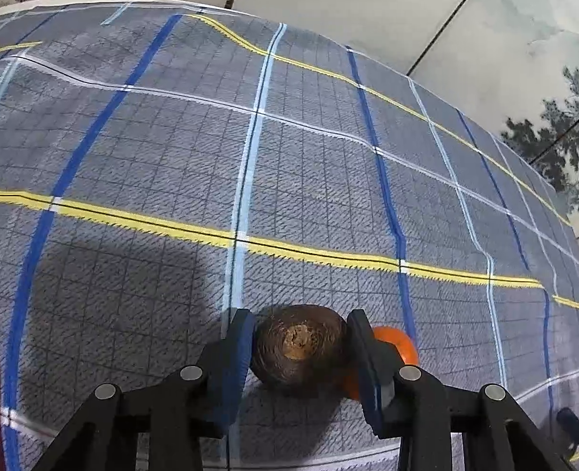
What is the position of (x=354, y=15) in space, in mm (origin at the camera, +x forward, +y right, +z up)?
(538, 148, 521)

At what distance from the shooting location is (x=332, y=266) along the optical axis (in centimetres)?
16.0

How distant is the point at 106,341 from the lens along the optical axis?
0.333 feet

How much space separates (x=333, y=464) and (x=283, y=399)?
4.3 centimetres

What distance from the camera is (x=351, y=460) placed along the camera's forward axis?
0.357 ft

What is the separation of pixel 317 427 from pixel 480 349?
0.140m

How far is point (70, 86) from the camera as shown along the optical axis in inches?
5.98

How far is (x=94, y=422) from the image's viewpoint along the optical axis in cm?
5.0

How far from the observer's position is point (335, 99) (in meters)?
0.253

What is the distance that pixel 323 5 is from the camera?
1.724 feet

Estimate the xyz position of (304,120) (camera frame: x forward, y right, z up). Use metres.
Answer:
(0.217, 0.011, 0.089)

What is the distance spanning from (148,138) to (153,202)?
1.92 inches

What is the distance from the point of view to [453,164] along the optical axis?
0.283 metres

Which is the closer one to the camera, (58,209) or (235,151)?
(58,209)

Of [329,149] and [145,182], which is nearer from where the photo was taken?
[145,182]

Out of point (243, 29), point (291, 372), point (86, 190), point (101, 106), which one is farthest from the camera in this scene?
point (243, 29)

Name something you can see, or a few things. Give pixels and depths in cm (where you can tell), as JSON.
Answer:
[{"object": "plaid cloth", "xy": [145, 147], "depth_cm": 15.5}, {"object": "small orange fruit", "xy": [398, 343]}]

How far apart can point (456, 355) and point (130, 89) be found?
294 millimetres
